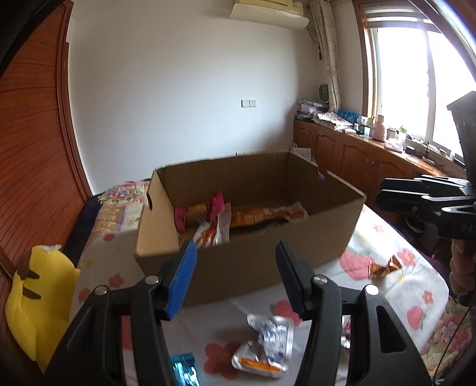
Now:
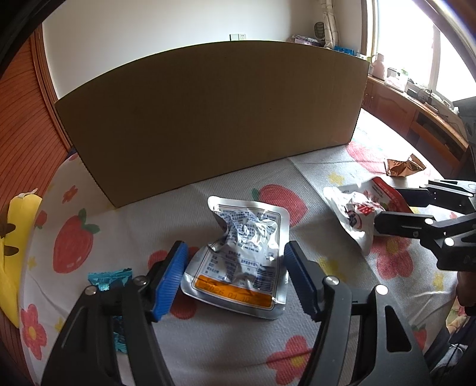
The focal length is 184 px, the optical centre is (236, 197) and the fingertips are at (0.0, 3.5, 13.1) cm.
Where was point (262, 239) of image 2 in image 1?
[277, 338]
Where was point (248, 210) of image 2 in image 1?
[269, 322]
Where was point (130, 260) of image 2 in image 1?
[190, 347]
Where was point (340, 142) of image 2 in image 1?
[335, 257]
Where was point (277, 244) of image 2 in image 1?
[285, 341]
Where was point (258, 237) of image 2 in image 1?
[275, 338]
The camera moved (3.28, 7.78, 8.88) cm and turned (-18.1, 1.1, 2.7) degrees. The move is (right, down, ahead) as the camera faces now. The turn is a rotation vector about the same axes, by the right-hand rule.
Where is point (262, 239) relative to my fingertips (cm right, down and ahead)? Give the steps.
Same point in image 1: (277, 338)
Lens distortion: too large to triangulate
Estimated depth ≈ 12.0 cm
Right of the camera = (x − centre x) × depth ÷ focal length = (262 − 236) × 12.0 ÷ 184 = 1.7 cm
Down from the camera = (y − centre y) × depth ÷ focal length = (239 − 197) × 12.0 ÷ 184 = 2.7 cm
Offset = (right, down, depth) − fingertips = (1.7, 2.7, 12.0) − (0.0, 3.5, 13.1) = (1.7, -0.8, -1.1) cm
Between the fingers? yes
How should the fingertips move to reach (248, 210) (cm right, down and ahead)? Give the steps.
Same point in image 1: (269, 322)
Lens distortion: too large to triangulate
Estimated depth ≈ 13.3 cm
Right of the camera = (x − centre x) × depth ÷ focal length = (248 − 236) × 13.3 ÷ 184 = 0.9 cm
Down from the camera = (y − centre y) × depth ÷ focal length = (210 − 197) × 13.3 ÷ 184 = 0.9 cm
Offset = (right, down, depth) − fingertips = (0.9, 0.9, 13.3) − (0.0, 3.5, 13.1) = (0.9, -2.6, 0.2) cm
Between the fingers? no
